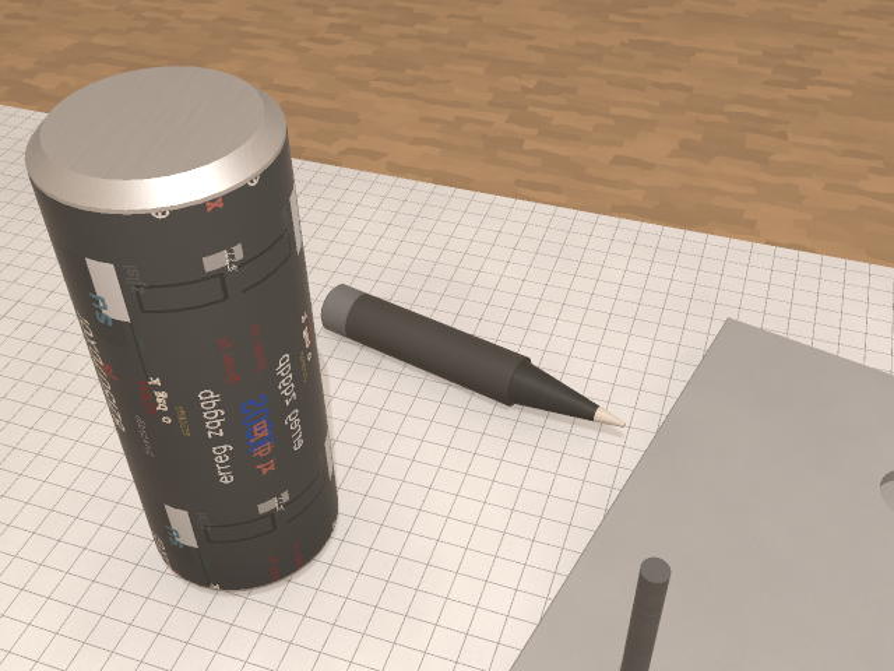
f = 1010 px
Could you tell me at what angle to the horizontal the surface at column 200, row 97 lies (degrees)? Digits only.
0
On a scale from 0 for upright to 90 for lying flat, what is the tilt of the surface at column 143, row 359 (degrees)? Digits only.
0
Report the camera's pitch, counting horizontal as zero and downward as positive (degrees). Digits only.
42
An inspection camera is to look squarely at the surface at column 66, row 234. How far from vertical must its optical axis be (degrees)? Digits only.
90
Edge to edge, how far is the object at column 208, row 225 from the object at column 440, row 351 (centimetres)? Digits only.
5
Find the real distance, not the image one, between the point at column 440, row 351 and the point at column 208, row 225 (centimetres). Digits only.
14
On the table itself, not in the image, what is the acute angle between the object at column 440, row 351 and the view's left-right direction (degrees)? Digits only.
31
